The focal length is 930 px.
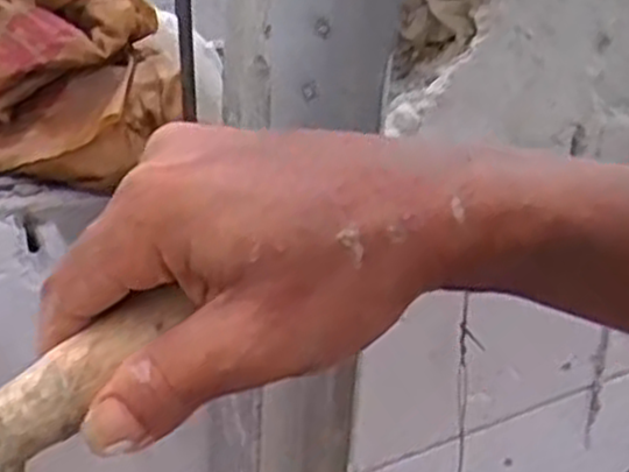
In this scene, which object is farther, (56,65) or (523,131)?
(523,131)

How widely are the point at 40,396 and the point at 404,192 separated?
0.112 metres

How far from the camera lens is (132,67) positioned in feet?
1.356

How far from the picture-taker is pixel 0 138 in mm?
414

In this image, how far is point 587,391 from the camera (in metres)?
0.684

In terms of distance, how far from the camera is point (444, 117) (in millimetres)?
501

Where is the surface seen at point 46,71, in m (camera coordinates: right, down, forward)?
(-0.117, -0.071, 0.402)

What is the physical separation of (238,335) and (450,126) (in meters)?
0.294

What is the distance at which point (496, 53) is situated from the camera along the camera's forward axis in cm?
50.4

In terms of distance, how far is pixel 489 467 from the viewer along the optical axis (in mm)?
665

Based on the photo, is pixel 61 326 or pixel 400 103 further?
pixel 400 103

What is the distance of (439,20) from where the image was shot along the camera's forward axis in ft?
1.764

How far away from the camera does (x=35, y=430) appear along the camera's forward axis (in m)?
0.252

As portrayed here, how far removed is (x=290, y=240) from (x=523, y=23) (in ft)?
1.107

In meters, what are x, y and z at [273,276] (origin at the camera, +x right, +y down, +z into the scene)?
(-0.010, 0.010, 0.233)

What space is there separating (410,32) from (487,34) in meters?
0.060

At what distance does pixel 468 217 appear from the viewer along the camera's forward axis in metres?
0.237

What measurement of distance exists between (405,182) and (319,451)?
0.330 m

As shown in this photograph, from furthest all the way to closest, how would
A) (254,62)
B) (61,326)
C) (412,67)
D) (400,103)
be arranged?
(412,67), (400,103), (254,62), (61,326)

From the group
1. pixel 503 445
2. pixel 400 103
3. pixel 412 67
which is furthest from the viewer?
pixel 503 445

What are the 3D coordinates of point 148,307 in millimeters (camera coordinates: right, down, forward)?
(-48, 20, 268)

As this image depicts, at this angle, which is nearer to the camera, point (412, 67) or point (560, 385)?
point (412, 67)

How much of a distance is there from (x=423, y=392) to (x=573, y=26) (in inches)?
9.46
